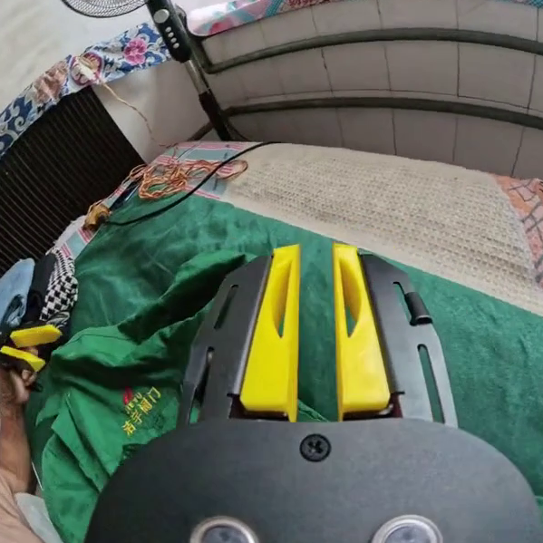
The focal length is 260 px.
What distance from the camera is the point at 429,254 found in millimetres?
317

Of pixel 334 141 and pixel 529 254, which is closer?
pixel 529 254

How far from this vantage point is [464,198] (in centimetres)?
33.8

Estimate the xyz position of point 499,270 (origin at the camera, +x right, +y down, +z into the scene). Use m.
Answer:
(0.309, 0.003, 0.257)

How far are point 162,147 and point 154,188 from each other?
568 mm

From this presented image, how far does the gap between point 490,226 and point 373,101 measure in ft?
2.721

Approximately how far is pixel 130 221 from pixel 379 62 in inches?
39.62

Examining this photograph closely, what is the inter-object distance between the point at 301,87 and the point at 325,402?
1.230 meters

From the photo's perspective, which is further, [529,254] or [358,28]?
[358,28]

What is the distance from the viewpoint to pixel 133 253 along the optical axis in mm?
620

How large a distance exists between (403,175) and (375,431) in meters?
0.496

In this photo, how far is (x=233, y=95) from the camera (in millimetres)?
1254

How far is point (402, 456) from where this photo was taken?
41 mm

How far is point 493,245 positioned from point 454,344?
177 mm

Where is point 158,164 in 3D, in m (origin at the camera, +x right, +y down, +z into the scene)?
(-0.473, -0.416, 0.942)

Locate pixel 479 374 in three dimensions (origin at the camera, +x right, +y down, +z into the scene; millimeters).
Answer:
(213, 116, 196)

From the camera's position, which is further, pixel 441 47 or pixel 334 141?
pixel 334 141

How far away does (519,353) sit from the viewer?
183 millimetres

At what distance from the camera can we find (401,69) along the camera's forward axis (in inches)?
25.85

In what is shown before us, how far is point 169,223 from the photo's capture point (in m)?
0.608

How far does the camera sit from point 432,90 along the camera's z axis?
648 millimetres

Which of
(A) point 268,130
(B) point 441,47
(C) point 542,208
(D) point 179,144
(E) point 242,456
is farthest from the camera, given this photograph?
(A) point 268,130

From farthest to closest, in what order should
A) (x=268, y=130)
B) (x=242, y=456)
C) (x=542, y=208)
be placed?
(x=268, y=130), (x=542, y=208), (x=242, y=456)
